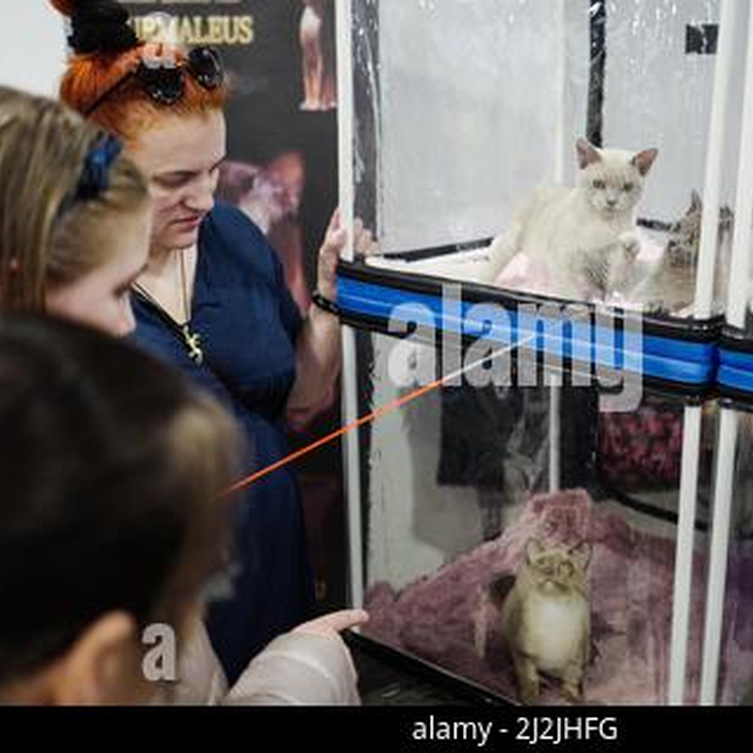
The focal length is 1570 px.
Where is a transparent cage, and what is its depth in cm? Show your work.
Location: (521, 511)
Endpoints: (361, 370), (695, 690)
Span in pixels = √((695 − 361)² + (690 − 370)²) = 463 px
True span ≈ 69.6 cm
Distance = focal length × true span ÷ span in pixels = 1570 × 69.6 ÷ 463 = 236.0 cm
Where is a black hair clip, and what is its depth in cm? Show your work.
Location: (97, 168)
Endpoints: (83, 198), (114, 137)
Span in pixels = √((114 − 83)² + (198 − 137)²) = 68 px
True span ≈ 6.5 cm
Distance = focal length × true span ÷ span in pixels = 1570 × 6.5 ÷ 68 = 150.1 cm
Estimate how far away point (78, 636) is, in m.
1.254
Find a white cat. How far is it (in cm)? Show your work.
Location: (580, 227)
Endpoints: (495, 283), (655, 149)
Span in pixels = √((655 − 495)² + (283 − 149)²) = 209 px
True span ≈ 28.5 cm
Distance = focal length × true span ÷ span in pixels = 1570 × 28.5 ÷ 209 = 214.1 cm
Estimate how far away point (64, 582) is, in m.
1.230
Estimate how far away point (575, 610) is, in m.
2.244
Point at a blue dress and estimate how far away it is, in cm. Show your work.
Location: (257, 398)
Endpoints: (224, 205), (267, 643)
Span in pixels = √((267 − 224)² + (643 − 205)²) = 440 px
True span ≈ 58.6 cm
Distance = focal length × true span ÷ span in pixels = 1570 × 58.6 ÷ 440 = 209.1 cm
